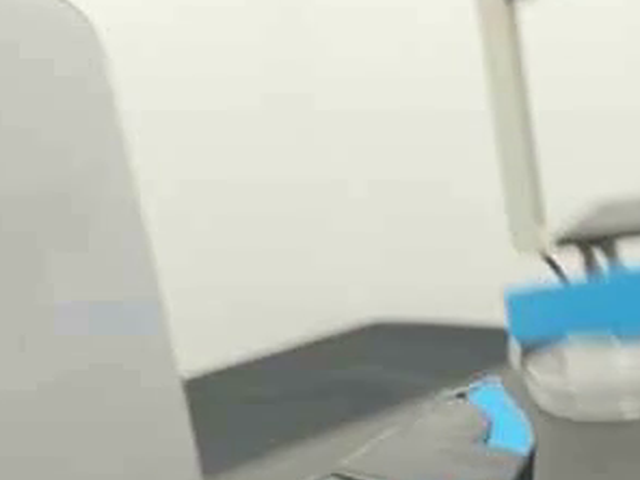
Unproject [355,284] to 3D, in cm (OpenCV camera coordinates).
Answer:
(4.9, 6.0, 130.3)

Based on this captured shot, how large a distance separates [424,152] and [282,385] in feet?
1.15

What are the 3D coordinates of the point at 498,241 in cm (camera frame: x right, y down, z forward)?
(21.0, 0.1, 112.9)

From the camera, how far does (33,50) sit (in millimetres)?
420

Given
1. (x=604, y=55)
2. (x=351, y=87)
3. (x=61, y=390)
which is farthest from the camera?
(x=351, y=87)

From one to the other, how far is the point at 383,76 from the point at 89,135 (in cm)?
81.3

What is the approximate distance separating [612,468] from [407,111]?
885 millimetres

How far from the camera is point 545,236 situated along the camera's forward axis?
689 millimetres

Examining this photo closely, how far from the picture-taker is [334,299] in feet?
4.25

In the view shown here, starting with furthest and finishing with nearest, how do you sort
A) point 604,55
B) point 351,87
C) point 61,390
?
1. point 351,87
2. point 604,55
3. point 61,390

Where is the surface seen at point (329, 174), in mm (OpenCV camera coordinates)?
(13, -88, 1302)

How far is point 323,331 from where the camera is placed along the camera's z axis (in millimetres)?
1281

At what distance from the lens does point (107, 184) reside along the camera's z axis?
1.428ft

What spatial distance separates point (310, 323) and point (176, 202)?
0.24 meters

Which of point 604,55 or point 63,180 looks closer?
point 63,180

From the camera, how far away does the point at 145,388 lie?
17.10 inches

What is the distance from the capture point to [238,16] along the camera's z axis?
1233 mm

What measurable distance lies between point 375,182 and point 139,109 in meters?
0.31

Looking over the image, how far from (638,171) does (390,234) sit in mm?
361

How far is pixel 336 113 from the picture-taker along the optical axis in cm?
127.3

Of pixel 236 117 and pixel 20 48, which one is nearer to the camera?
pixel 20 48

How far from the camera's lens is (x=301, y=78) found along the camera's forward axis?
1279 millimetres

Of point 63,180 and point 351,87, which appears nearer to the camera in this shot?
point 63,180
